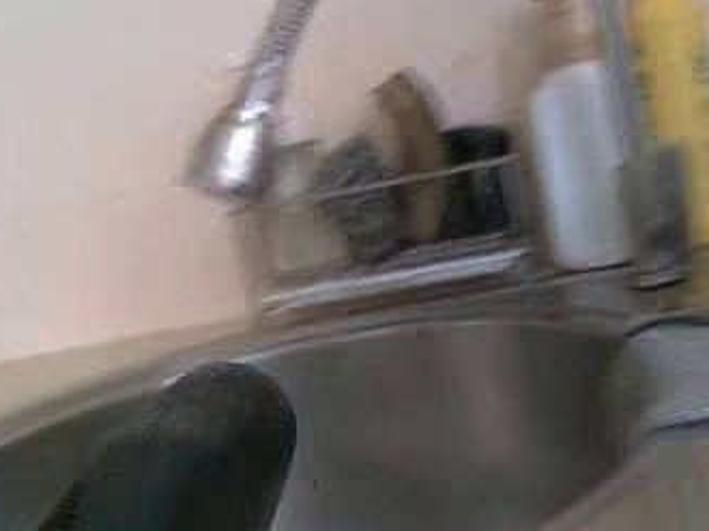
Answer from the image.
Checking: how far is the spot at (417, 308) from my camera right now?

57.8cm

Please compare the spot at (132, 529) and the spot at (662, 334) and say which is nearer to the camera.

The spot at (132, 529)

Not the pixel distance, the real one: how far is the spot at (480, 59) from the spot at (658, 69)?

12.7cm

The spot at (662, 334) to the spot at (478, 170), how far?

20.3cm

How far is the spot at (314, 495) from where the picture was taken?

56.9cm

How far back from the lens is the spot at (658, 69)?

54.6cm

